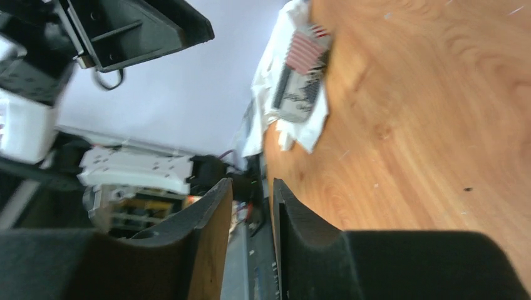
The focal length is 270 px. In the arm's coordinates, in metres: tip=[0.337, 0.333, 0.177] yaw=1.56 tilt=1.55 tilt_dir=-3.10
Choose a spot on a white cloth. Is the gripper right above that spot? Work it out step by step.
White cloth: pixel (303, 132)
Spot straight below the gripper: (441, 229)
Offset right in the image: about -0.138 m
Offset up in the image: about 0.199 m
Image right, in the arm's axes = (cos(yaw), sin(yaw)) = (cos(1.56), sin(1.56)) = (0.011, 1.000)
Image up, in the arm's axes = (-sin(yaw), cos(yaw)) = (-1.000, 0.011)
Move = offset right * image right + offset up * image up = -0.138 * (0.011, 1.000) + 0.199 * (-1.000, 0.011) = (-0.201, -0.136) m
Goal = tip + move = (0.337, 0.333) + (-0.201, -0.136) = (0.136, 0.197) m
Length of the move = sqrt((-0.201)^2 + (-0.136)^2) = 0.243 m
Lined up (within 0.02 m)? 0.243 >= 0.02, so no
